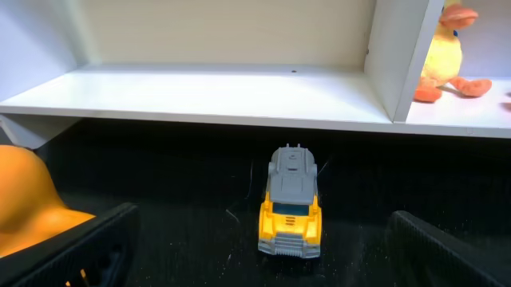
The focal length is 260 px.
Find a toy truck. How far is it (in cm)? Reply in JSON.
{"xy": [290, 215], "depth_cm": 22.9}
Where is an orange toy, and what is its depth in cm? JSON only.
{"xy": [36, 216], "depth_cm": 19.2}
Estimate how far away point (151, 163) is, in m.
0.39
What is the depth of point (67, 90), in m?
0.41
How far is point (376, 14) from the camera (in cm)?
36.9
